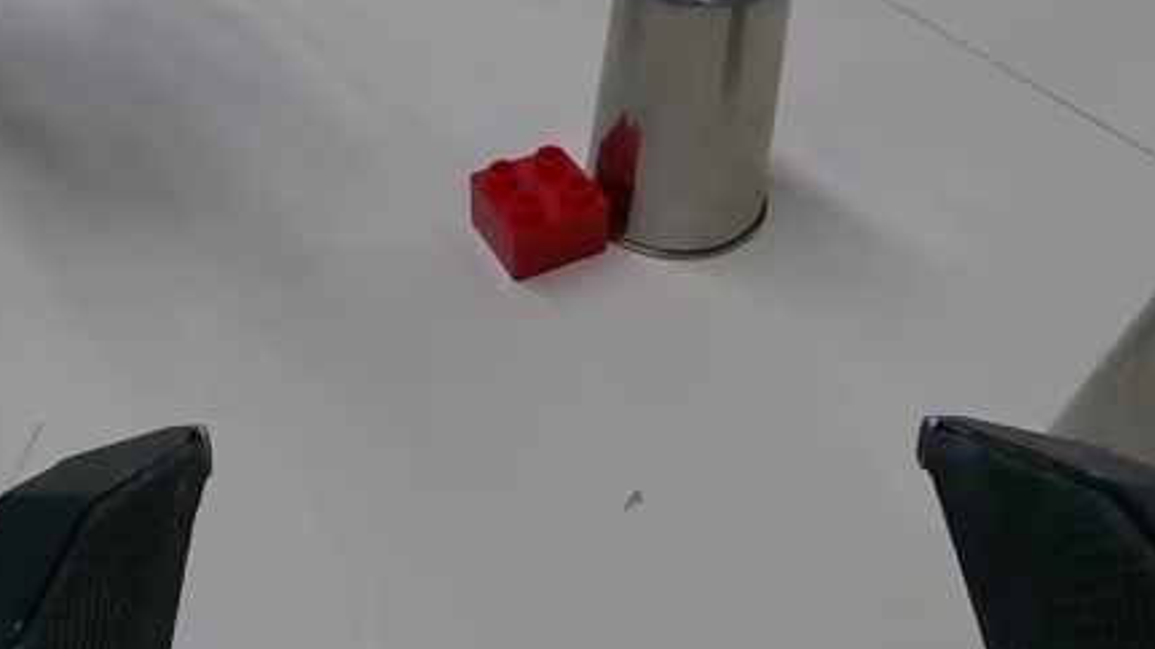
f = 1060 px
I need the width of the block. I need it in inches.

1.5 inches

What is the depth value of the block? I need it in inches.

11.7 inches

